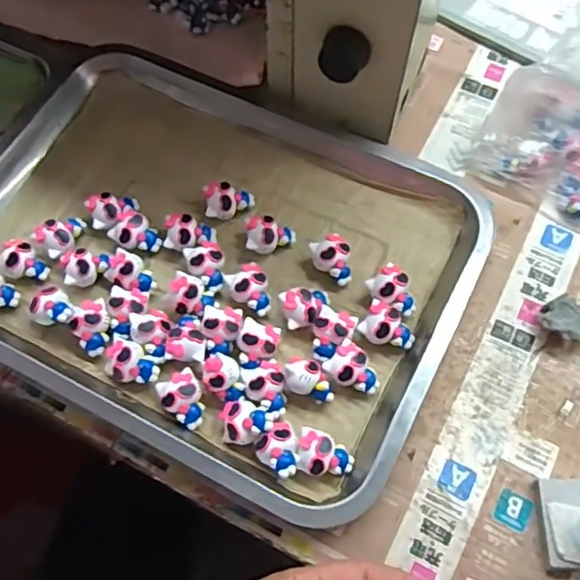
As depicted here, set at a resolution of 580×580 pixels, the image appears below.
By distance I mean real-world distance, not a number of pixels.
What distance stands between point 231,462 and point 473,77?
0.357 meters

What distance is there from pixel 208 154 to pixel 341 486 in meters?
0.262

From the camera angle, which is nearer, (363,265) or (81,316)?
(81,316)

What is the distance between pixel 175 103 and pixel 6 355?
0.227 meters

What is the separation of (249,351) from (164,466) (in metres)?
0.088

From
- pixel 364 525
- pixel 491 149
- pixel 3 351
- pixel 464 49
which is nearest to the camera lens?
pixel 364 525

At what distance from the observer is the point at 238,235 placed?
42.8cm

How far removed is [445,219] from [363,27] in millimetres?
138

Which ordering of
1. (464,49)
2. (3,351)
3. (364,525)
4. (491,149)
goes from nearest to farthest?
1. (364,525)
2. (3,351)
3. (491,149)
4. (464,49)

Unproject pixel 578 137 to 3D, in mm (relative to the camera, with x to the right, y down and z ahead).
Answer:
(204, -108, 440)

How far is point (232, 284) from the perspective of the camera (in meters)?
0.395

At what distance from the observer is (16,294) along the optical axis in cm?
39.9

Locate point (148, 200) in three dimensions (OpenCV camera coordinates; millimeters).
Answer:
(-106, -66, 447)

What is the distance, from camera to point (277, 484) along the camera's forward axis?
348mm

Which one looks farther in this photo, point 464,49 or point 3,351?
point 464,49

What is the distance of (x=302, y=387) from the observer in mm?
362

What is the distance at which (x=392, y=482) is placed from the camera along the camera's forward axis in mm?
356

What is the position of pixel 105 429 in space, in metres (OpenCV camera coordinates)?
(-0.116, 0.087, 0.366)

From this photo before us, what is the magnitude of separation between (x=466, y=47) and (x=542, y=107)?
0.284 ft

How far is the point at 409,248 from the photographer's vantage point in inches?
16.74

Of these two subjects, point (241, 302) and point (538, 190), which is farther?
point (538, 190)

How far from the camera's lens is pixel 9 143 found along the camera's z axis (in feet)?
1.467

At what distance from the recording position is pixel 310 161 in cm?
45.8
